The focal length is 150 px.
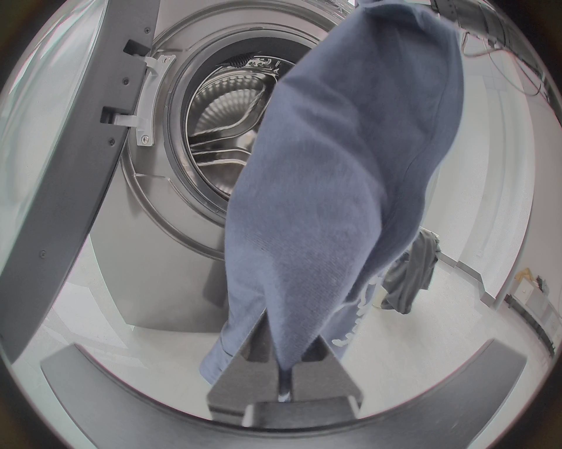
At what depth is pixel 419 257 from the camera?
0.377 meters

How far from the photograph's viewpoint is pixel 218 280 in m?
0.245

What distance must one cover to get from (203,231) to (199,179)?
0.076 meters

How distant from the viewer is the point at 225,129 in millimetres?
399

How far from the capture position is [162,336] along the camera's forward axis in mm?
245

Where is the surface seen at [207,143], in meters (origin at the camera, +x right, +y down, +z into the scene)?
(-0.222, -0.241, 0.399)

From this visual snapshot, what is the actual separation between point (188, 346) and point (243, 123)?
0.611m

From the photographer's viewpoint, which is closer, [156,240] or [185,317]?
[156,240]

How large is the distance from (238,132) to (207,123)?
0.101m

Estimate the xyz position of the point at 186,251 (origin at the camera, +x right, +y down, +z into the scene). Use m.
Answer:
(-0.144, 0.043, 0.207)

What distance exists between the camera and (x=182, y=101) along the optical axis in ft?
0.455

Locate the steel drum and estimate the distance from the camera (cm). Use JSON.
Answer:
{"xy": [225, 135], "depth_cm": 40.3}

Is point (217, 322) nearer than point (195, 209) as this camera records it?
No

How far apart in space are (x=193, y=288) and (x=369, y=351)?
50.2 centimetres

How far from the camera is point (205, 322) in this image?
274mm

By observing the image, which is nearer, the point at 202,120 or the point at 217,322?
the point at 217,322

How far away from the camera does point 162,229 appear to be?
0.185m

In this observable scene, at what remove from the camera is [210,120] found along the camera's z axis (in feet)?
1.259
